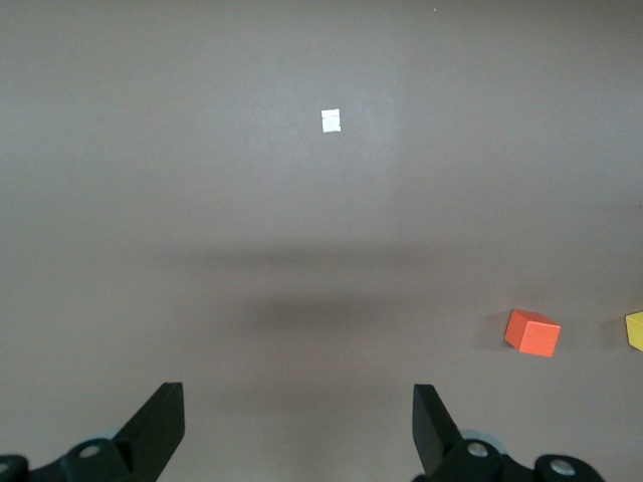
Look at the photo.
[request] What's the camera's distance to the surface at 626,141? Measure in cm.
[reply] 55.2 cm
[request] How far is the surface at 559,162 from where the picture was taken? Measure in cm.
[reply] 55.5 cm
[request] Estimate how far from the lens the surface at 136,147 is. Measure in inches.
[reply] 21.2 in
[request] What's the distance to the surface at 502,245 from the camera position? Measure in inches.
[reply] 22.7 in
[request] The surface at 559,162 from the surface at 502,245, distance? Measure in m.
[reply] 0.142 m
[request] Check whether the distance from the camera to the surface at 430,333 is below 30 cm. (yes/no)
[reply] no
